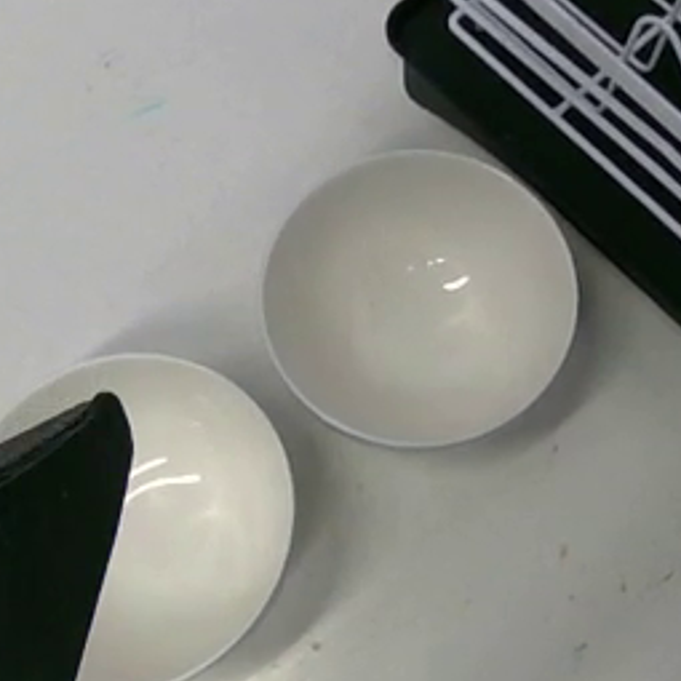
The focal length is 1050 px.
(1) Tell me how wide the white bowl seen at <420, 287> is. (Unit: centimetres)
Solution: Around 11.7 cm across.
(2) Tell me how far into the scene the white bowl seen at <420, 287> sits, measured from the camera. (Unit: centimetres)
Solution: 42.9 cm from the camera.
